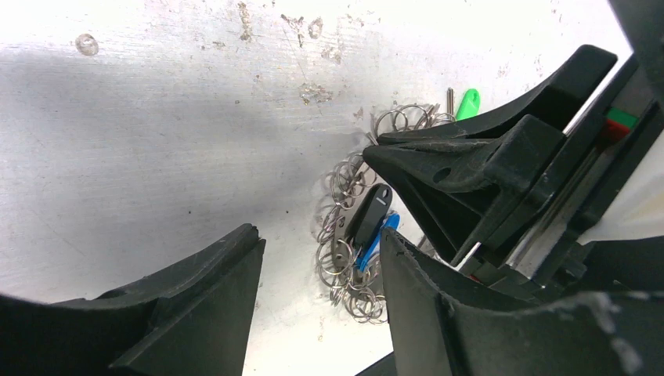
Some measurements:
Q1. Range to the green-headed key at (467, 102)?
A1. 27.0 centimeters

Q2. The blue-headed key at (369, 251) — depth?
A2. 23.8 centimeters

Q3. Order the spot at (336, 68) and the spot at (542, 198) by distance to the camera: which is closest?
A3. the spot at (542, 198)

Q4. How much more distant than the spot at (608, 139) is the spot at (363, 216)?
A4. 13.5 centimeters

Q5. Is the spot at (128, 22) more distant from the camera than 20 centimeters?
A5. no

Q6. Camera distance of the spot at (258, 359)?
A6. 20.9 centimeters

